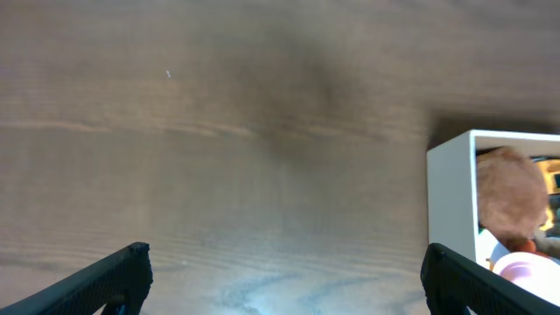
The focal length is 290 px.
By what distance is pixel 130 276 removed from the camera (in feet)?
0.278

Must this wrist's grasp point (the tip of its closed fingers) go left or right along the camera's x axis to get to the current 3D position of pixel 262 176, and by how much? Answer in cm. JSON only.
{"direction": "left", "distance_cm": 2.5}

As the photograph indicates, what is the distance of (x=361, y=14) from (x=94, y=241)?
20.34 inches

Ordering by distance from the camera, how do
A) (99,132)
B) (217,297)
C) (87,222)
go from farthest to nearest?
(99,132), (87,222), (217,297)

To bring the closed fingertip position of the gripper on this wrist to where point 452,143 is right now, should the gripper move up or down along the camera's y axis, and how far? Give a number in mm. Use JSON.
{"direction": "up", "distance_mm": 51}

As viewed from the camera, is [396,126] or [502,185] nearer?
[502,185]

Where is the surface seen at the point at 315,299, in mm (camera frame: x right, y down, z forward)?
(43, 181, 360)

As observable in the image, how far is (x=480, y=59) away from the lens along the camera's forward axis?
429 mm

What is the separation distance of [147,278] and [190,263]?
11.94 inches

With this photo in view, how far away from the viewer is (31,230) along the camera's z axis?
38.5cm

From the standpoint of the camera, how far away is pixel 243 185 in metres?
0.394

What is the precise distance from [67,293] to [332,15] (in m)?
0.484

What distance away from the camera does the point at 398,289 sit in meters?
0.361

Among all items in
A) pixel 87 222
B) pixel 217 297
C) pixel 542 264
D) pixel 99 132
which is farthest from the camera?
pixel 99 132

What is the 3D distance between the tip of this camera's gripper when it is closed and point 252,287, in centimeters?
30.3

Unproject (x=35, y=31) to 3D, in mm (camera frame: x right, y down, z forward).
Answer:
(-401, -206, 458)

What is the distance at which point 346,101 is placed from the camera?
0.418 metres

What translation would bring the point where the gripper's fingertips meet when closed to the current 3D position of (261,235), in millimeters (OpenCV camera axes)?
(-26, 70, 283)

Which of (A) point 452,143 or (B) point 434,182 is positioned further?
(B) point 434,182

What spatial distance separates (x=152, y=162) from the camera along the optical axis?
0.404 meters

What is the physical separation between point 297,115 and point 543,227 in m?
0.339

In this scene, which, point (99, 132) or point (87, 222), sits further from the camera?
point (99, 132)

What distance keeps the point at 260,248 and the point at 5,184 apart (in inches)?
14.75

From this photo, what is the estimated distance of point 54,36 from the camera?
0.454 metres

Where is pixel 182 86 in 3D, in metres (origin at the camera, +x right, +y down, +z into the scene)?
(-0.150, -0.108, 0.429)

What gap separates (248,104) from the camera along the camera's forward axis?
0.420 m

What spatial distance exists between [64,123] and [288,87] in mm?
339
